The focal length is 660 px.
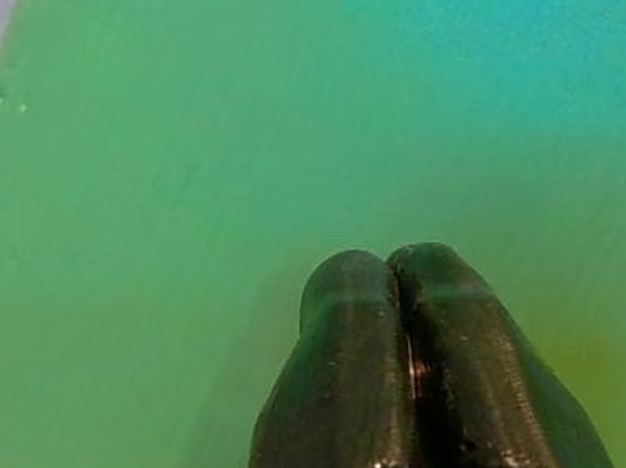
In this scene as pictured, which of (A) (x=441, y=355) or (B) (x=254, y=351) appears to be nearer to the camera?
(A) (x=441, y=355)

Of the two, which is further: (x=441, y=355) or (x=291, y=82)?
(x=291, y=82)

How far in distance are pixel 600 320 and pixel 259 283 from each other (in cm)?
5.9

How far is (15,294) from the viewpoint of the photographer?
0.412ft

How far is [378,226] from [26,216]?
0.214 ft

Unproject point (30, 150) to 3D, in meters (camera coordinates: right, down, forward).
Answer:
(-0.052, -0.015, 0.123)

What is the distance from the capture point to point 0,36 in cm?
12.2

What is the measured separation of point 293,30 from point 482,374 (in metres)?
0.072

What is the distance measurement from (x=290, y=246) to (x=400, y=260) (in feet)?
0.094

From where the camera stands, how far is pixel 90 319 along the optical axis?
0.403ft

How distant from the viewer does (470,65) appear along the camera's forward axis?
10.9cm

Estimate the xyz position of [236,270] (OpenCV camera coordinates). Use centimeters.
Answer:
(-1.3, 0.7, 11.8)

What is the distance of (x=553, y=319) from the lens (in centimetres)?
10.9

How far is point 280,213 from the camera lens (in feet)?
0.382

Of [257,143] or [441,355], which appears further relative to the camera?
[257,143]

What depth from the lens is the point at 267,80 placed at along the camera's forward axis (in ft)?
0.377

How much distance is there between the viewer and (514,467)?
0.058 meters

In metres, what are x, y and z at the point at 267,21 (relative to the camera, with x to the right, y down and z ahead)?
(-0.008, -0.037, 0.114)

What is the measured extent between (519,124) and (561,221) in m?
0.018

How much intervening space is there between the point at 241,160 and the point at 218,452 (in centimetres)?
5.3

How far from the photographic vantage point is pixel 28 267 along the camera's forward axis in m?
0.125
